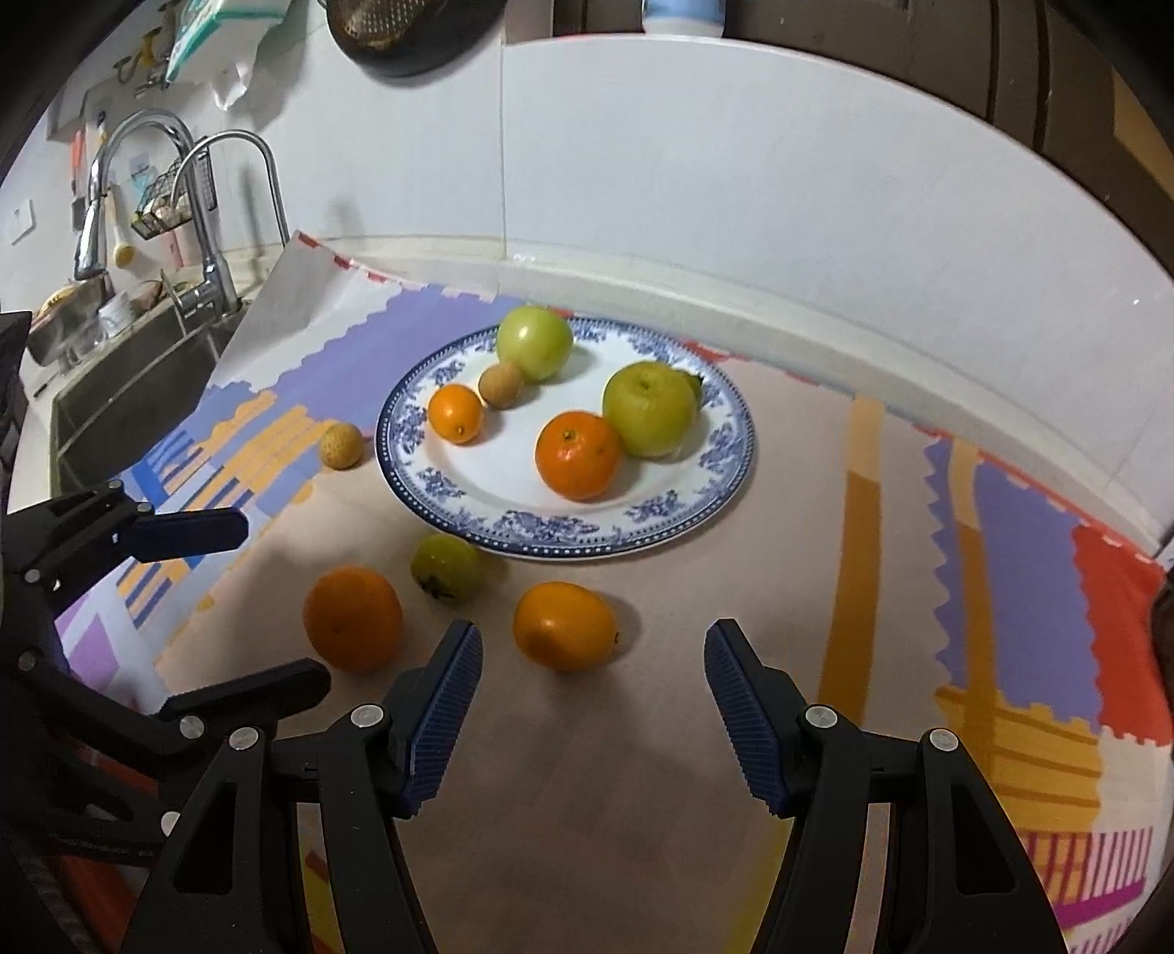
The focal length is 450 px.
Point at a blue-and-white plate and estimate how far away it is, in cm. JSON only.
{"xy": [483, 492], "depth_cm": 22.0}
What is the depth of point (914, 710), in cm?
14.9
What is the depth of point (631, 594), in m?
0.189
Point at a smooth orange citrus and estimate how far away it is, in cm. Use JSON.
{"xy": [352, 614], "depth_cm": 14.0}
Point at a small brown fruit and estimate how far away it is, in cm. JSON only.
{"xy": [499, 385], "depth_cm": 25.4}
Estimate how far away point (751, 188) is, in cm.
23.4
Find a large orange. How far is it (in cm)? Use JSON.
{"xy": [577, 452], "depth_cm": 20.0}
